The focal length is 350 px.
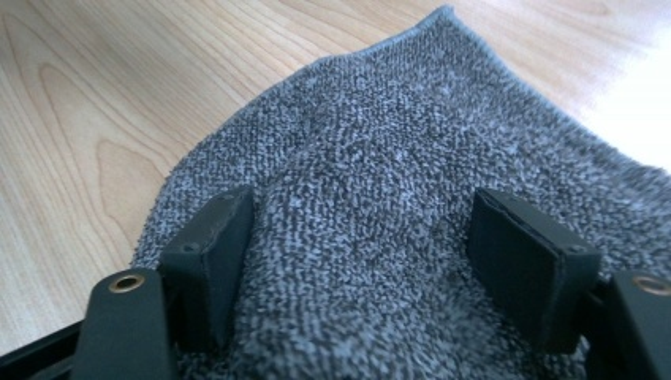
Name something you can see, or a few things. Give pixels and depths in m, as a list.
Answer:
- cloth (372, 159): 0.098 m

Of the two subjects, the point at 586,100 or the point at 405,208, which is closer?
the point at 405,208

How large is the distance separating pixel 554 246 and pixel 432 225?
0.03m

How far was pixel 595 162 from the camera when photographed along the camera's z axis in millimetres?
109

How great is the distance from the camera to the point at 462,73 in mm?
139

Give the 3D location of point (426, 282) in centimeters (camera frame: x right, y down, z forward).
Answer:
(2.2, 2.3, 8.4)

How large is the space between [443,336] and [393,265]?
0.063 ft

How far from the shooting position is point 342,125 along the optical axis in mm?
104

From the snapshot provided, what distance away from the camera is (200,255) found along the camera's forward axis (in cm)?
6.4

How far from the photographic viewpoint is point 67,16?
0.569 feet

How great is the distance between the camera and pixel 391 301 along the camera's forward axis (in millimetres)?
75

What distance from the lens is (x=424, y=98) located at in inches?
4.76

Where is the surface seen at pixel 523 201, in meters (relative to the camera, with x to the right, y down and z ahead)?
(0.046, 0.003, 0.084)

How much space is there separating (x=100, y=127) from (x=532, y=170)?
6.34 inches

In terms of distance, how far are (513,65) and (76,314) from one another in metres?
0.19

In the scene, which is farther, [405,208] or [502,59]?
[502,59]

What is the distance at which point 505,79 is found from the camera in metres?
0.13

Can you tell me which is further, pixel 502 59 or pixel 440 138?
pixel 502 59
